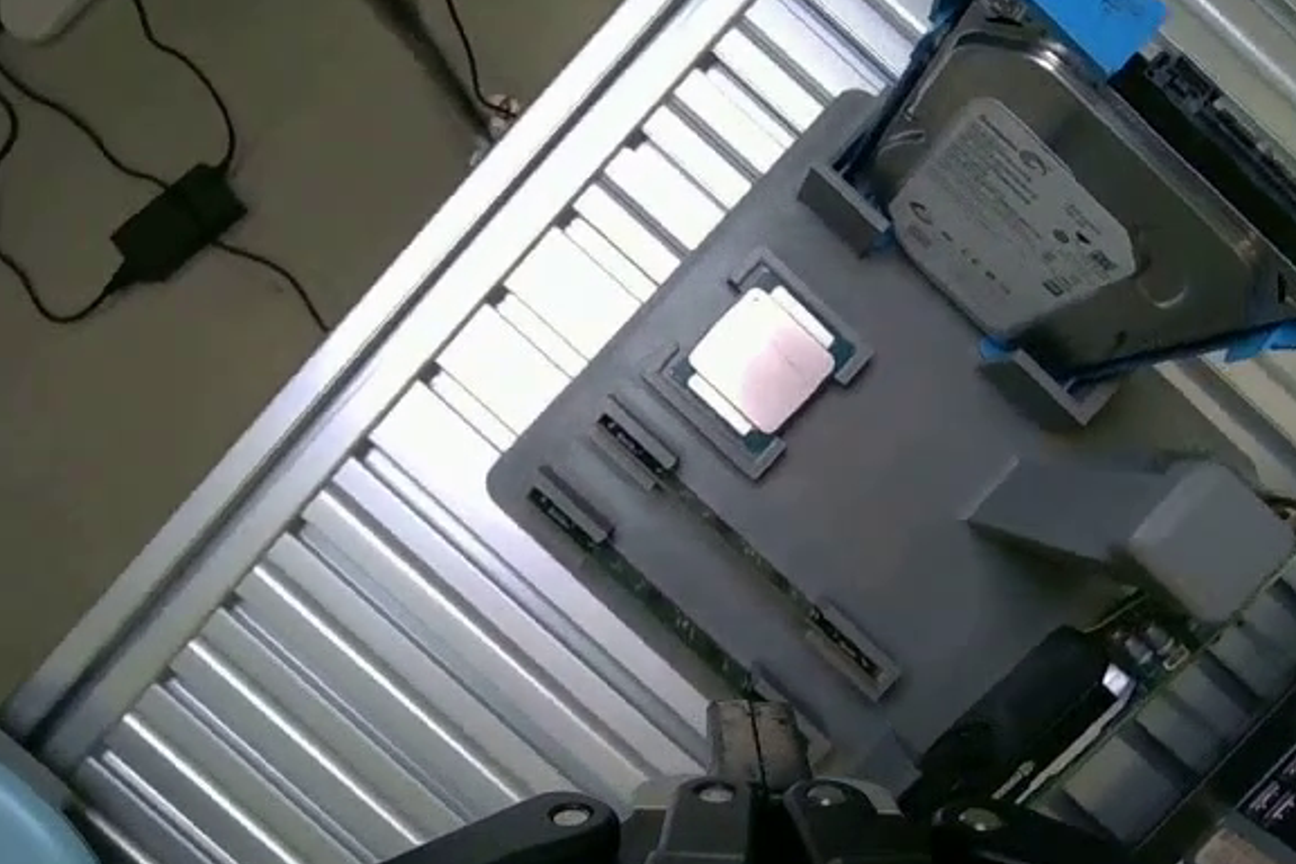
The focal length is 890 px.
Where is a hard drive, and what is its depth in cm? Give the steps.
Position in the image: (1038, 205)
Edge pixels: (938, 51), (1225, 333)
Span in the image = √((1225 - 938)² + (333 - 51)²) = 402 px
True span ≈ 9.9 cm
Distance = focal length × true span / span in the image = 890 × 9.9 / 402 = 21.9 cm
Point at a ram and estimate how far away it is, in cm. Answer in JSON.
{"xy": [685, 619], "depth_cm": 33.7}
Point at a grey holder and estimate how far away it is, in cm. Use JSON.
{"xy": [930, 489], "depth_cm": 33.5}
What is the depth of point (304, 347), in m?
1.171
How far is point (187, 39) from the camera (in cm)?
115.7
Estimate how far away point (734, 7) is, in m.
0.336
